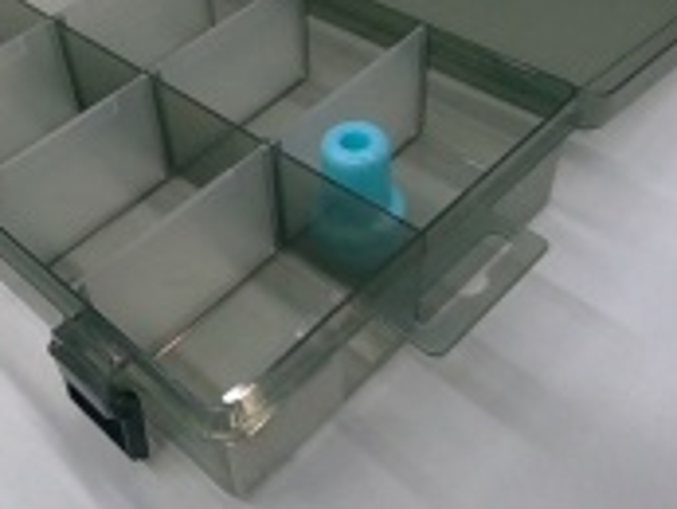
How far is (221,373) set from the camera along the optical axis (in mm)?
219

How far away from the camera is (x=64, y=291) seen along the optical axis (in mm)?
186

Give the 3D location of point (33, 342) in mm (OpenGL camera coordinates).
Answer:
(-85, -25, -228)

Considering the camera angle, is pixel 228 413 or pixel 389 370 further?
pixel 389 370

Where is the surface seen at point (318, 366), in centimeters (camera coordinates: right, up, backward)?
(-0.5, -2.3, -17.9)

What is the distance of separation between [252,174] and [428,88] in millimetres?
74

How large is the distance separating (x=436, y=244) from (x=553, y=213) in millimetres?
70

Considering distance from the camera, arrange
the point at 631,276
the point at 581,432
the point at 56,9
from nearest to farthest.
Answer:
1. the point at 581,432
2. the point at 631,276
3. the point at 56,9

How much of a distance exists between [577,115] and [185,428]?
0.126m

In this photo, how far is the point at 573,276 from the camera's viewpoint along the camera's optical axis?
0.786 ft

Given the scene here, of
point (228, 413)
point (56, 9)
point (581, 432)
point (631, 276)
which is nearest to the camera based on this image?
point (228, 413)

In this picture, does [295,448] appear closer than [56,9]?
Yes

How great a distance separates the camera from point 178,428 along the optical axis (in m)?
0.188

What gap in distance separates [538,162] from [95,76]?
0.448ft

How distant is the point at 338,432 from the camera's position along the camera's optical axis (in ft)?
0.689

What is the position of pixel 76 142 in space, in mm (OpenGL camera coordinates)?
(-73, 31, -228)

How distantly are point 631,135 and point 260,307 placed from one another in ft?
0.420

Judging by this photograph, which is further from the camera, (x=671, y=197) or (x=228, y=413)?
(x=671, y=197)

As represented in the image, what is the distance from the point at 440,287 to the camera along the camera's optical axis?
19.4 centimetres

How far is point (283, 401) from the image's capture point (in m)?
0.175

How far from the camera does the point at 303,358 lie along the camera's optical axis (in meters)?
0.176

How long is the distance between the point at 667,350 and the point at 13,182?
0.560 feet

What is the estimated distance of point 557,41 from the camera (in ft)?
0.948
